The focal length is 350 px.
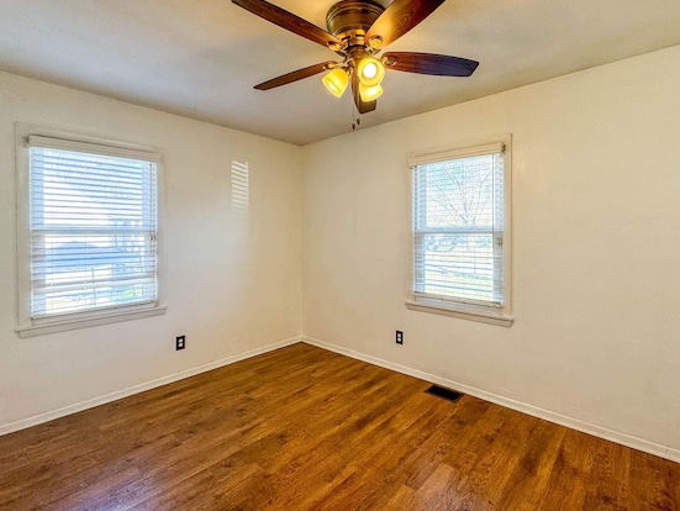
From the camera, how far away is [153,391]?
2989 millimetres

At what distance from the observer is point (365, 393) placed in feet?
9.37

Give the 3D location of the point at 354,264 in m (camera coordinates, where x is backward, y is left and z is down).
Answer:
(-3.70, -0.17, 0.11)

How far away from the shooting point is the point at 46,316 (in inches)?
101

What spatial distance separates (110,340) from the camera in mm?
2865

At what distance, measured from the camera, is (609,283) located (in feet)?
7.09

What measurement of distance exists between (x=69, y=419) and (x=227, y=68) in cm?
268

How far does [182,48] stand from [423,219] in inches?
83.4

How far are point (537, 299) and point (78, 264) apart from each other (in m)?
3.41

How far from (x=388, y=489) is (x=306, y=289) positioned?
2701 mm

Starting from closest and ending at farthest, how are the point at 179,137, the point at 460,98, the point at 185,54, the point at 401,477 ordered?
1. the point at 401,477
2. the point at 185,54
3. the point at 460,98
4. the point at 179,137

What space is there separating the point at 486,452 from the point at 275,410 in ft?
4.89

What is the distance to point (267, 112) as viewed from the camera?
3111 millimetres

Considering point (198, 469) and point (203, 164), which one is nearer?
point (198, 469)

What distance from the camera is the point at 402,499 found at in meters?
1.68

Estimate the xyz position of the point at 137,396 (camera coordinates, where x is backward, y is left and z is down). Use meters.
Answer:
(-2.90, 1.65, 1.17)

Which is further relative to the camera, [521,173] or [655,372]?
[521,173]

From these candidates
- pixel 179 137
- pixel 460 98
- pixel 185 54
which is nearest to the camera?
pixel 185 54

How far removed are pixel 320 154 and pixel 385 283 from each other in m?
1.67

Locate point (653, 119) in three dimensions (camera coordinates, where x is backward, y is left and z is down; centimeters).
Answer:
(-201, -185, -80)

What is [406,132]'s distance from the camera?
126 inches

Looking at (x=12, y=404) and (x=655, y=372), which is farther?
(x=12, y=404)

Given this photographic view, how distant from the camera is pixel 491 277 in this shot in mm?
2694
